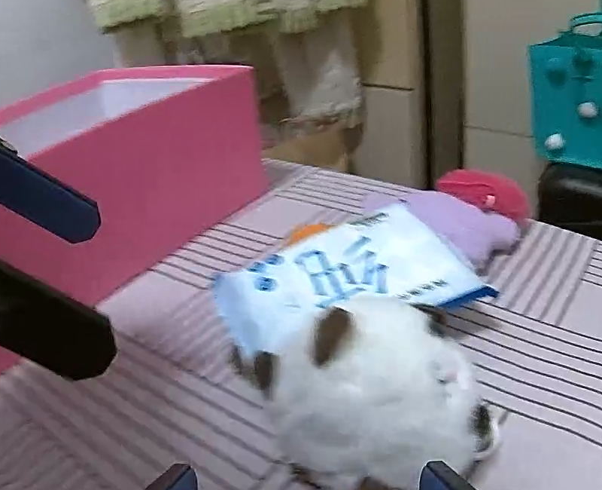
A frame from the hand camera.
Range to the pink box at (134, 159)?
13.8 inches
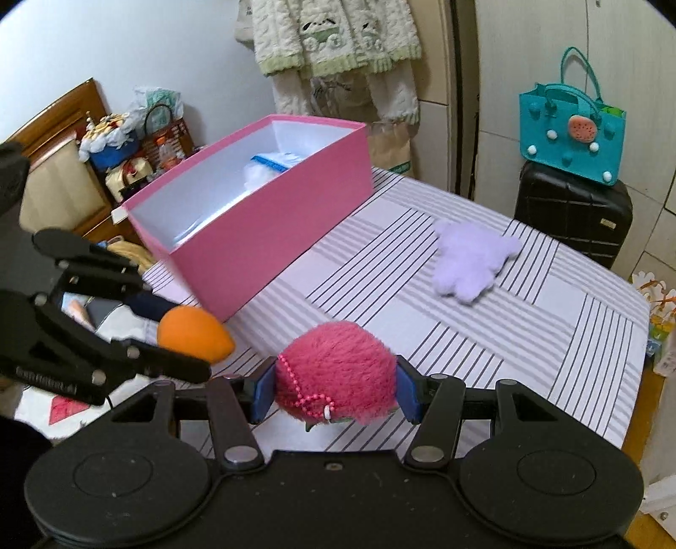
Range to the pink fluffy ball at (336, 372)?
4.9 inches
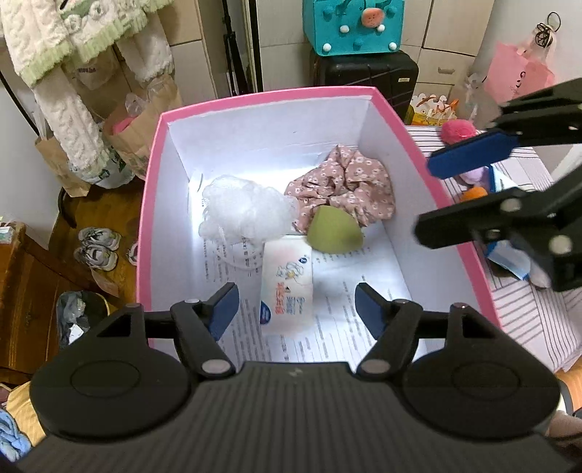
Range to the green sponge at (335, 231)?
8.9 inches
